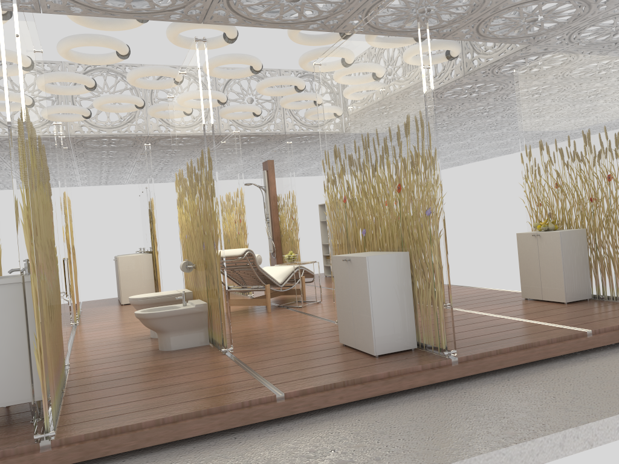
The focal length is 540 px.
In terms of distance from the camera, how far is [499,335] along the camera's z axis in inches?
165

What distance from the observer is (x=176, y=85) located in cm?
543

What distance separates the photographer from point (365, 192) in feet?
14.8

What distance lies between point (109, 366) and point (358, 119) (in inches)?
113

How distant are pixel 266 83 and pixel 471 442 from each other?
19.2 feet

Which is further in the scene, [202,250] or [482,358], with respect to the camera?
[202,250]

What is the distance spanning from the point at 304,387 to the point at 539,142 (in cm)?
420

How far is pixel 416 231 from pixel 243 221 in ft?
15.9

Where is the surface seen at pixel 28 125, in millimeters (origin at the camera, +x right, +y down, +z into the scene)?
(-1440, -546, 2742)

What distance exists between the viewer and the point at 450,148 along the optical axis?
1414 cm

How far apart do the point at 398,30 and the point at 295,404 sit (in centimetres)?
266

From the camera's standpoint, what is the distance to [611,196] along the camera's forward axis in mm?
5171

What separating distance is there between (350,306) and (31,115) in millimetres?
2498

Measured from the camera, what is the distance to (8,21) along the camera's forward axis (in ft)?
9.54

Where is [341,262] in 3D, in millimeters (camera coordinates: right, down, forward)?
(253, 239, 4201)

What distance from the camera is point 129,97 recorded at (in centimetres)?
763

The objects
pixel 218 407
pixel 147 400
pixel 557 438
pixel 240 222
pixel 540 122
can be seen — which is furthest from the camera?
pixel 240 222

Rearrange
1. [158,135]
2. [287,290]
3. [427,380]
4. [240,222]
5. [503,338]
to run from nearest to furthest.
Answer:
[427,380], [503,338], [287,290], [240,222], [158,135]

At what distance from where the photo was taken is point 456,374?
357 cm

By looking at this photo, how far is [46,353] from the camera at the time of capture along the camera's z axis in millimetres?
2700

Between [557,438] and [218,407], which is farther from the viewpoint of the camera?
[218,407]

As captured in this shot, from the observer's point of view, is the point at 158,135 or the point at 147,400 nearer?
the point at 147,400

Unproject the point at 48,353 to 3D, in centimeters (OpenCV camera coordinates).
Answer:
(-134, 62, 275)
